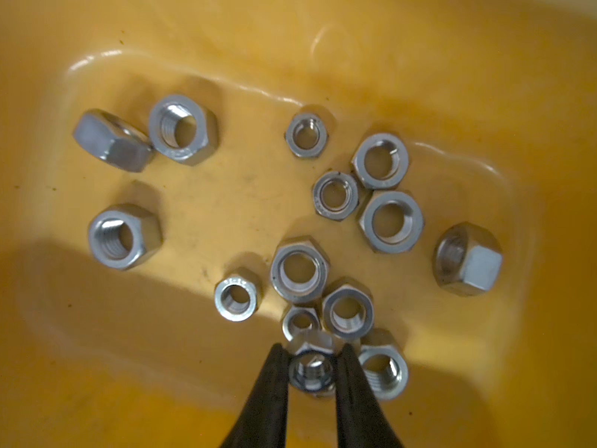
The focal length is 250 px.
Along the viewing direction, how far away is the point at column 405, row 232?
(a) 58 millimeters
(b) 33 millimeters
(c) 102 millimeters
c
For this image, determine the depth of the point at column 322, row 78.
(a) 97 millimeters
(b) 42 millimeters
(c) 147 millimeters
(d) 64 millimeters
a
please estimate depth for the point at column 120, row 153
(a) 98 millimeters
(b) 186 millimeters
a
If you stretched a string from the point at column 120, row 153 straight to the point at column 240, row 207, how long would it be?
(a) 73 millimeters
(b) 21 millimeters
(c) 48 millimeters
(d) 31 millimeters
c
